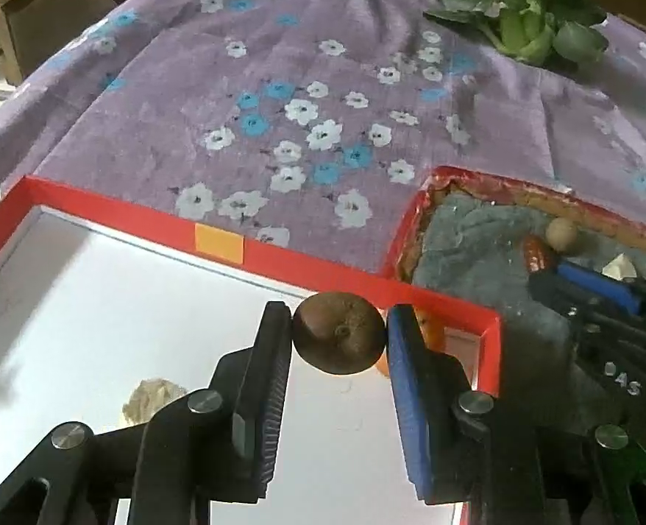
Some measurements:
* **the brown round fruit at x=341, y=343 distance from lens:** 11.4 cm
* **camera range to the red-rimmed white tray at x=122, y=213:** 21.1 cm
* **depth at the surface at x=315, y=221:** 25.5 cm
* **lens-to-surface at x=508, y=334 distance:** 22.5 cm
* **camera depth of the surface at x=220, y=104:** 29.5 cm
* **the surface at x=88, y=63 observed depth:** 29.0 cm
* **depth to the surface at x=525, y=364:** 21.6 cm
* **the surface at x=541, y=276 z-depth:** 22.6 cm
